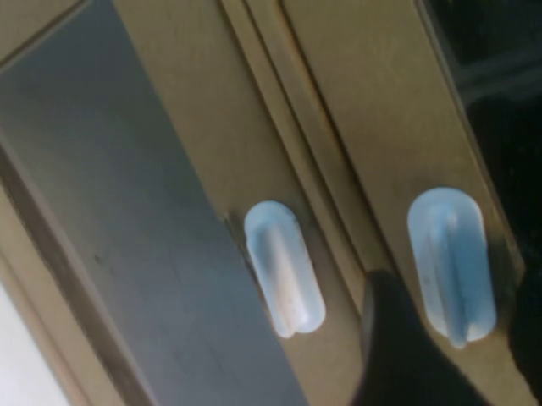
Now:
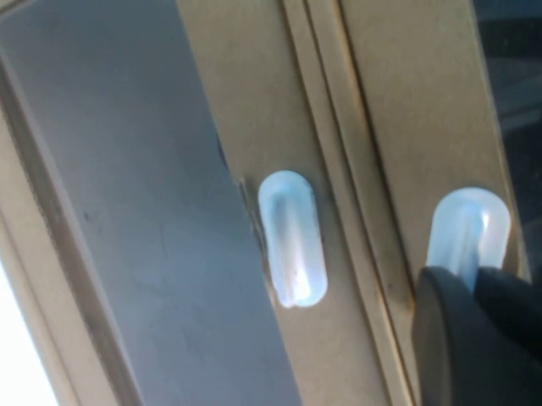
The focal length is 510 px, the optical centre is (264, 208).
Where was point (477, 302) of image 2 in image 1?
on the gripper
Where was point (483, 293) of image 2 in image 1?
on the gripper
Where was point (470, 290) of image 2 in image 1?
on the gripper
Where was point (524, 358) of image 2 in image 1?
on the gripper
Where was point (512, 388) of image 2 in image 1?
on the gripper
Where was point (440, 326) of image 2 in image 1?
on the gripper
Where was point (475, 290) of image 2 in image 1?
on the gripper
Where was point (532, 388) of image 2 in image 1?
on the gripper
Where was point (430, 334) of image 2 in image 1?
on the gripper
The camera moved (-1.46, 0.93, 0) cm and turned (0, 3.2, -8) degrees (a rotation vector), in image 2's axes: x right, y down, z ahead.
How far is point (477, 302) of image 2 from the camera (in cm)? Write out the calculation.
Same point in image 1: it moves with the camera, so can't triangulate
Depth ≈ 10.0 cm
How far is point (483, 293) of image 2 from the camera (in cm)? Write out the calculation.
Same point in image 1: it moves with the camera, so can't triangulate
Depth ≈ 10.2 cm
